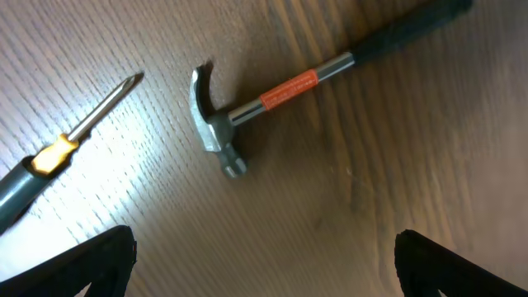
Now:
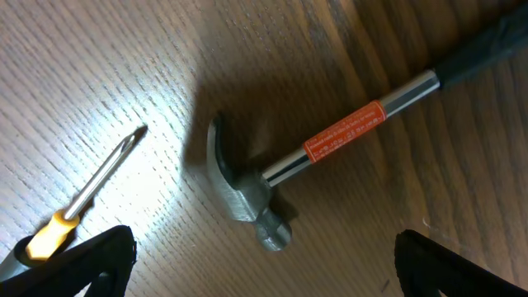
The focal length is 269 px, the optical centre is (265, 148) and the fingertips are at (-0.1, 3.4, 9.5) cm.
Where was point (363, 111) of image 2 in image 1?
[303, 75]
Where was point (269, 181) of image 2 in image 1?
[233, 121]
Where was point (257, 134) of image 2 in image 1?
[226, 87]
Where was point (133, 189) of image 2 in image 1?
[125, 124]
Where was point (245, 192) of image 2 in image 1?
[214, 127]
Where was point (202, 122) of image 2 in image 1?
[186, 74]
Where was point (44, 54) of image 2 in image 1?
[69, 7]
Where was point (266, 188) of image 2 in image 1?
[231, 126]
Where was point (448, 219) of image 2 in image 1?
[365, 170]
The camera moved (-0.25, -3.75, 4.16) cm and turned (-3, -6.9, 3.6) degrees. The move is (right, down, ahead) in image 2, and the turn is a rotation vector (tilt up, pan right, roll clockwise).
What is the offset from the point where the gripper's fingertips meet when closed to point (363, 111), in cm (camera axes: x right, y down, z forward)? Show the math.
Match in image 1: (303, 75)
Lens distortion: small
Without the rotation = (303, 75) rotated by (3, 6.9, -3.6) degrees = (332, 54)
Shift in y = 54 − 111 = -57 px
Pixels from centre = 54 − 148 = -94 px
Depth = (focal length × move down − pixels from centre × move ahead) ÷ shift = (269 × (-3.75) − (-94) × 4.16) ÷ (-57) = (-1008.75 − (-391.04)) ÷ (-57) = -617.71 ÷ (-57) = 10.8 cm
Right of the camera = (x − centre x) × depth ÷ focal length = (363 − 265) × 10.8 ÷ 269 = 3.9 cm
Down from the camera = (y − centre y) × depth ÷ focal length = (111 − 148) × 10.8 ÷ 269 = -1.5 cm
From the fingertips = (right, down, depth) − fingertips = (3.9, -1.5, 10.8) − (-0.1, 3.4, 9.5) = (4.0, -4.9, 1.3) cm
Between the fingers? no
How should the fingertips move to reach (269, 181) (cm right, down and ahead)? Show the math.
Match in image 1: (233, 121)
Lens distortion: small
Without the rotation = (233, 121) rotated by (3, 6.9, -3.6) degrees = (263, 108)
Shift in y = 108 − 181 = -73 px
Pixels from centre = 108 − 148 = -40 px
Depth = (focal length × move down − pixels from centre × move ahead) ÷ shift = (269 × (-3.75) − (-40) × 4.16) ÷ (-73) = (-1008.75 − (-166.4)) ÷ (-73) = -842.35 ÷ (-73) = 11.5 cm
Right of the camera = (x − centre x) × depth ÷ focal length = (269 − 265) × 11.5 ÷ 269 = 0.2 cm
Down from the camera = (y − centre y) × depth ÷ focal length = (181 − 148) × 11.5 ÷ 269 = 1.4 cm
From the fingertips = (right, down, depth) − fingertips = (0.2, 1.4, 11.5) − (-0.1, 3.4, 9.5) = (0.3, -2.0, 2.0) cm
Between the fingers? no
